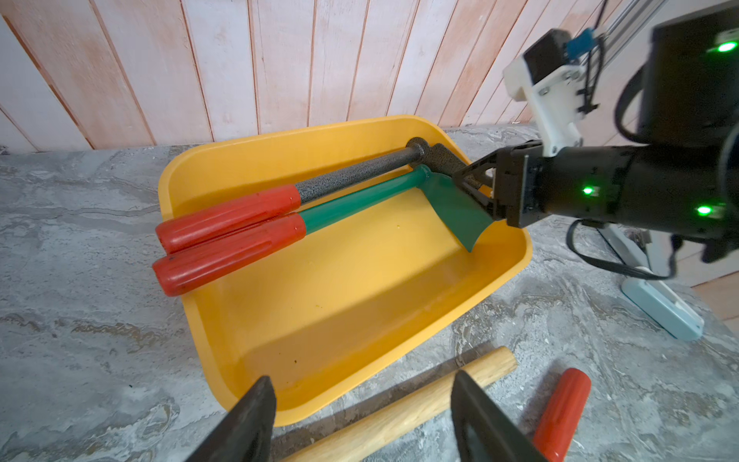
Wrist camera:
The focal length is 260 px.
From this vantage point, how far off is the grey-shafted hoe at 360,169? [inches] 12 inches
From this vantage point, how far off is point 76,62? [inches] 10 inches
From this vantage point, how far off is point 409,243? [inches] 13 inches
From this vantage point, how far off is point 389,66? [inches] 16 inches
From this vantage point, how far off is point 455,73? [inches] 18 inches
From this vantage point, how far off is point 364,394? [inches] 10 inches
